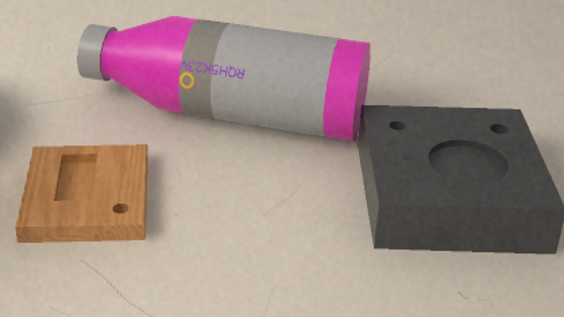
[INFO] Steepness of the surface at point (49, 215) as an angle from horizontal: 0 degrees
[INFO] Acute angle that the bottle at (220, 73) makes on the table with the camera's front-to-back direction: 78 degrees
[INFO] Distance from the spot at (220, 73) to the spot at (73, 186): 3.7 inches
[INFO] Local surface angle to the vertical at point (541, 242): 0 degrees
